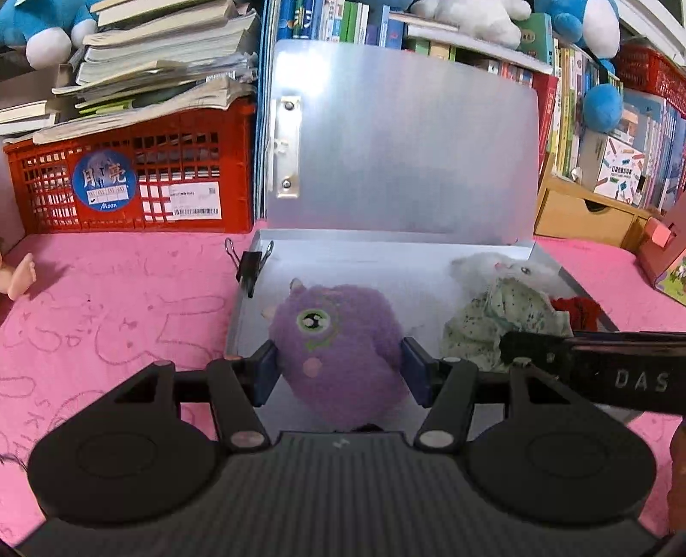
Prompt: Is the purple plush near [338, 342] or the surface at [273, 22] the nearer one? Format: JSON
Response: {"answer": "purple plush near [338, 342]"}

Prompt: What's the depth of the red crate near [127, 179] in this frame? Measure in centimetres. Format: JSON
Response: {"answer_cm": 29.4}

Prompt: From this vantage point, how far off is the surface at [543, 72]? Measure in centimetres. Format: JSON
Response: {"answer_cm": 28.8}

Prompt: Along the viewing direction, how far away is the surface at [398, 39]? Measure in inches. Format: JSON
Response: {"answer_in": 11.2}

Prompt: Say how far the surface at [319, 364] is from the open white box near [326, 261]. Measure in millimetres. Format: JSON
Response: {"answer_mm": 164}

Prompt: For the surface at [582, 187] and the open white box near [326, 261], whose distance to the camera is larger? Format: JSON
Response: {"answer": "surface at [582, 187]"}

